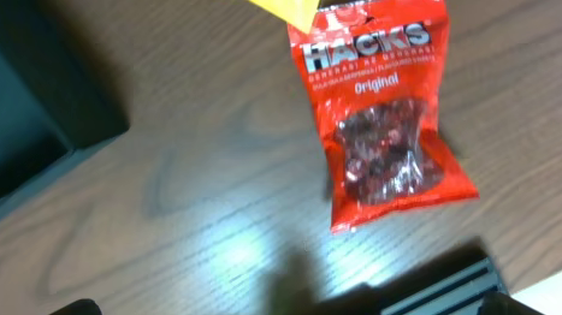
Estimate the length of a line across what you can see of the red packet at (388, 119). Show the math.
Physical size ≈ 15.1 cm
Edges: (362, 0), (409, 209)
Size in the image = √((409 - 362)² + (209 - 0)²) = 214 px
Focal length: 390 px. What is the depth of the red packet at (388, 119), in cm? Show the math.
Distance = focal length · physical size / size in the image = 390 · 15.1 / 214 = 27.5 cm
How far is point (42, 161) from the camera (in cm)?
32.0
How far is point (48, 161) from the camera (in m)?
0.320
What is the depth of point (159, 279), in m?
0.351
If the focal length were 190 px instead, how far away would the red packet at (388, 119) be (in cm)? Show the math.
Distance = focal length · physical size / size in the image = 190 · 15.1 / 214 = 13.4 cm
